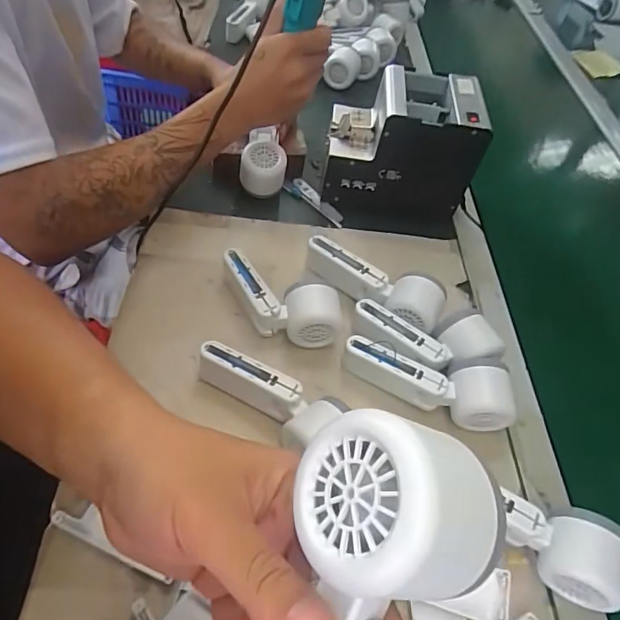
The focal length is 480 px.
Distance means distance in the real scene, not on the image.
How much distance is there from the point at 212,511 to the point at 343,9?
0.98 m

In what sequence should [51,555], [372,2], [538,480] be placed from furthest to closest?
1. [372,2]
2. [538,480]
3. [51,555]

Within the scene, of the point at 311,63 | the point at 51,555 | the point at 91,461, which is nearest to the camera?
the point at 91,461

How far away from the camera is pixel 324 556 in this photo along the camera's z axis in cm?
15.6

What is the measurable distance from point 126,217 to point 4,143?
12.6 cm

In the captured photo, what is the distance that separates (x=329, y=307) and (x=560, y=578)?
0.934 ft

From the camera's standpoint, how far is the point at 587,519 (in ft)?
1.27

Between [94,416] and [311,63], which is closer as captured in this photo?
[94,416]

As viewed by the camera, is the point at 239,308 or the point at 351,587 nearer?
the point at 351,587

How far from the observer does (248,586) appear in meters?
0.17

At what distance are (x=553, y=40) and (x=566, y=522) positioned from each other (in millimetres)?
1192

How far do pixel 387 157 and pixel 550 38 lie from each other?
2.940 ft

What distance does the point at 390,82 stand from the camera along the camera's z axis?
2.076 ft

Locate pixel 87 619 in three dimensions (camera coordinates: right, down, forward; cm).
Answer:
(-16.0, 22.2, 33.6)

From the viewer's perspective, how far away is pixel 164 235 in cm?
57.6

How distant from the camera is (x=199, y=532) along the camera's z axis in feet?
0.59

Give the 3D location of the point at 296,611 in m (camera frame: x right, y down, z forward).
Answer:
(-0.005, 0.100, 0.160)

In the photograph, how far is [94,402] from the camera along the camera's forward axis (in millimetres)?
236

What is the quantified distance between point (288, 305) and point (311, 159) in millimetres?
343

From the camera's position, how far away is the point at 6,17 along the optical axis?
0.43 meters

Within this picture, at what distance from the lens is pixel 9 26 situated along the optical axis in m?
0.44

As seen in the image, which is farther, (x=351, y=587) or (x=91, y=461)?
(x=91, y=461)

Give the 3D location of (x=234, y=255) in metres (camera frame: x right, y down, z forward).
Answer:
(-0.085, -0.061, 0.522)
